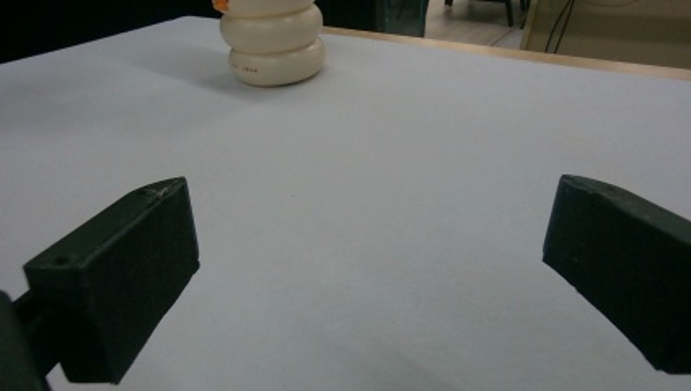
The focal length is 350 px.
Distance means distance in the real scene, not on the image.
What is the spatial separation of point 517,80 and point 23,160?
17.00 inches

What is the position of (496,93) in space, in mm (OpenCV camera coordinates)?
(138, -93, 320)

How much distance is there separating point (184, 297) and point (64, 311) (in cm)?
11.9

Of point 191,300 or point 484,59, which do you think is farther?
point 484,59

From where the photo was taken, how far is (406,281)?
0.545 feet

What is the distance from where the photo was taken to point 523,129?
0.27 metres

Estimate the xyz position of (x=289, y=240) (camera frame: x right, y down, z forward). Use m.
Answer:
(-0.030, 0.024, 0.192)

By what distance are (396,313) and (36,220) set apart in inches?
8.90

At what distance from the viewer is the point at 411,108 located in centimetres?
30.5

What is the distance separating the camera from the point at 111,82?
15.86 inches

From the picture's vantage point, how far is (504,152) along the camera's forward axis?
24.4 centimetres

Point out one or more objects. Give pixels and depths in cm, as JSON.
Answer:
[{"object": "cup", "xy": [272, 44], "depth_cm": 33.0}]

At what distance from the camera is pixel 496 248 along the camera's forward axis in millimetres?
178

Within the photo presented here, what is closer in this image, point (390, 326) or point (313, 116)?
point (390, 326)

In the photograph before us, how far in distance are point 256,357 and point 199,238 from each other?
0.08m

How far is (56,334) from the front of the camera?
56mm

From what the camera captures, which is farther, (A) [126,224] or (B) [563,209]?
(B) [563,209]

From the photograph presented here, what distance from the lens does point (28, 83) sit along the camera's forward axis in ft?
1.36
